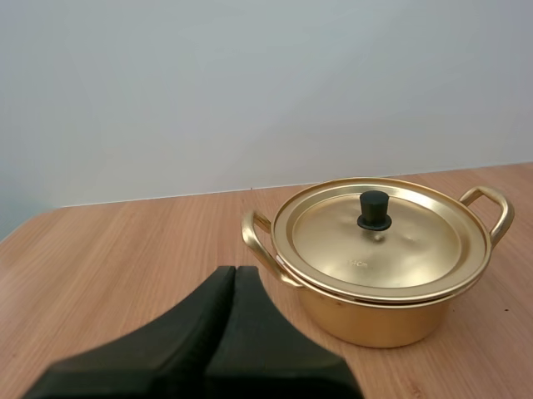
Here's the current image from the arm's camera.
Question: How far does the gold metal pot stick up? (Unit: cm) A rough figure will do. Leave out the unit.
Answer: 10

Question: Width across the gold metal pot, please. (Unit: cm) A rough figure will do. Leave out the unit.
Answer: 16

